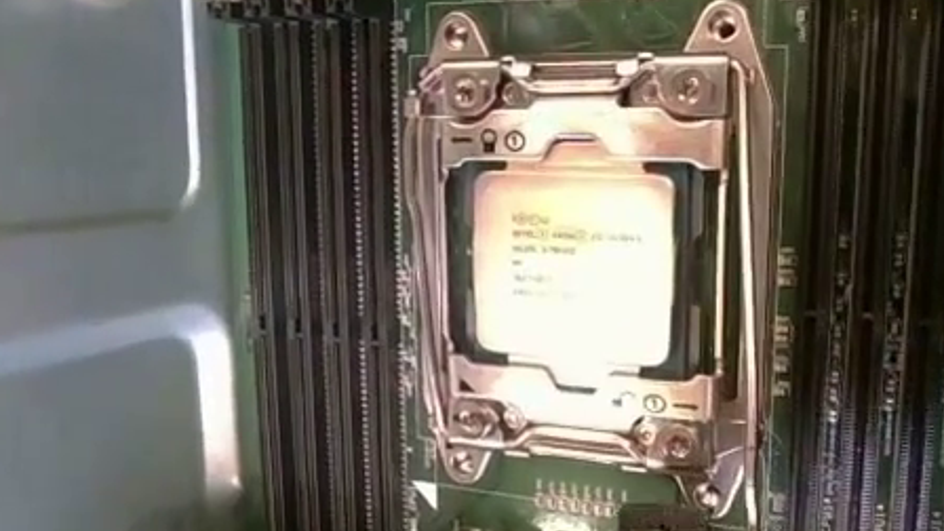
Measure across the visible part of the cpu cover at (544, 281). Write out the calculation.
Actual size ≈ 7.6 cm
Endpoints: (416, 281), (772, 281)
Size in pixels = 772 − 416 = 356 px
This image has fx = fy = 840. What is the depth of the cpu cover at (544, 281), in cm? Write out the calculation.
Depth = focal length × actual size / size in pixels = 840 × 7.6 / 356 = 17.9 cm
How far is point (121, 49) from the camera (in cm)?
17.2
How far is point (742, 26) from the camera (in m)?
0.16
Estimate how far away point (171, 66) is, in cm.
18.5
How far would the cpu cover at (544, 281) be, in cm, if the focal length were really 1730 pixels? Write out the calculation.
Depth = focal length × actual size / size in pixels = 1730 × 7.6 / 356 = 36.9 cm
